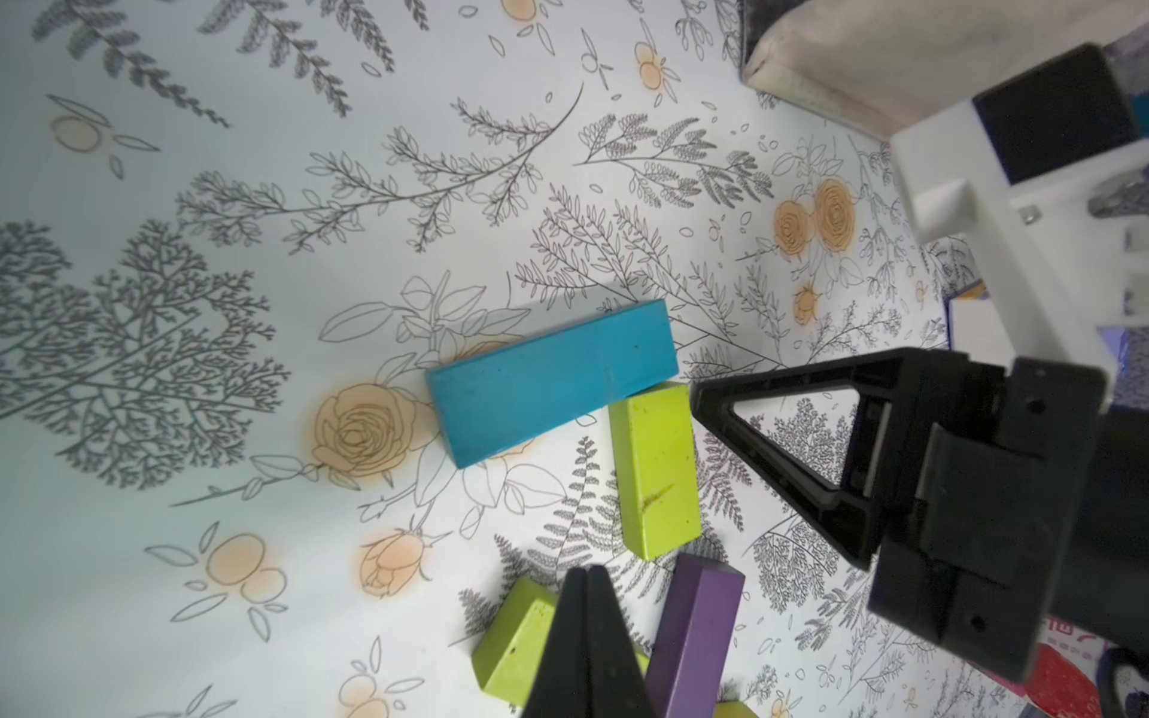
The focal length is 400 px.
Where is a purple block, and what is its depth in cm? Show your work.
Location: (696, 629)
Edge pixels: (657, 632), (728, 647)
Apparent size = √((728 - 657)² + (647 - 632)²) = 73 px
Real size ≈ 3.2 cm
Distance from the camera = focal length × real size / apparent size = 400 × 3.2 / 73 = 17.5 cm
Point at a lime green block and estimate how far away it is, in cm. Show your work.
Location: (657, 471)
Edge pixels: (647, 390), (666, 553)
Apparent size = √((666 - 647)² + (553 - 390)²) = 164 px
Real size ≈ 6.1 cm
Distance from the camera = focal length × real size / apparent size = 400 × 6.1 / 164 = 14.9 cm
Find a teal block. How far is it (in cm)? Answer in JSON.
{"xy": [553, 378], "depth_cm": 13.3}
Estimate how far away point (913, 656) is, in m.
0.286
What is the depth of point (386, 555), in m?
0.124
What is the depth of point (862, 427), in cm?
13.2
